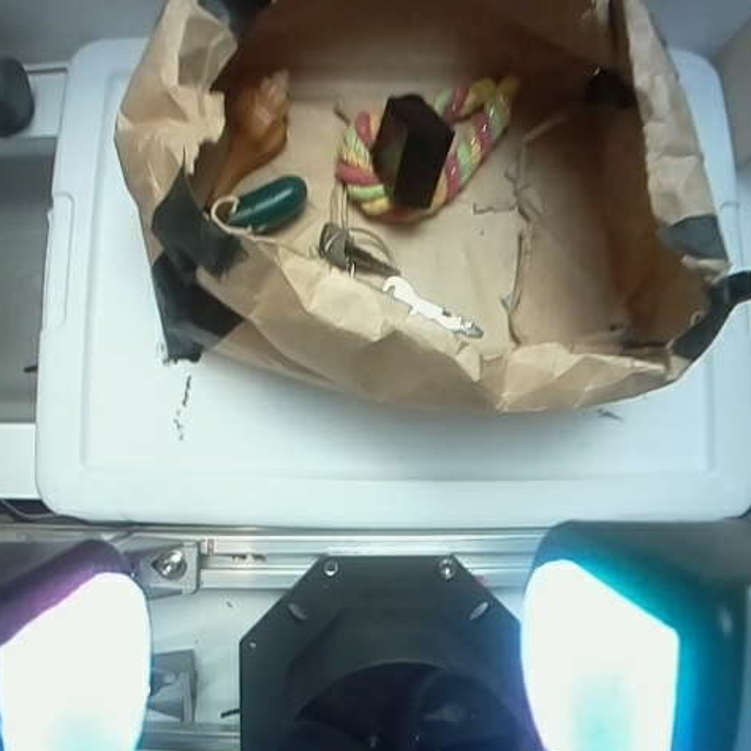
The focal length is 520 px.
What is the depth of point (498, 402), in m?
0.199
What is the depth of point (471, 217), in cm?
29.7
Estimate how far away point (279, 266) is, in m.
0.192
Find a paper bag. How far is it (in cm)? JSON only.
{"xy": [577, 249], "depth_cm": 29.4}
